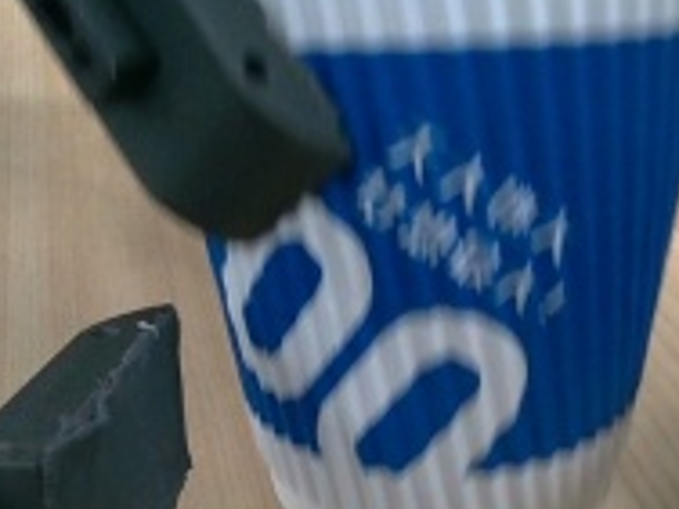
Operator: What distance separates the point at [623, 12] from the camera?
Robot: 8.2 centimetres
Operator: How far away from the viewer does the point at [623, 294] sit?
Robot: 9.9 centimetres
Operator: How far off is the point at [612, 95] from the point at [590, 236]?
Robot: 1.7 centimetres
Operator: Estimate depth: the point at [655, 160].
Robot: 9.3 centimetres
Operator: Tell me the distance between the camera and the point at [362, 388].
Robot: 10.0 centimetres
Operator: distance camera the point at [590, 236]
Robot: 9.3 centimetres
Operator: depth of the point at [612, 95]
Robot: 8.6 centimetres
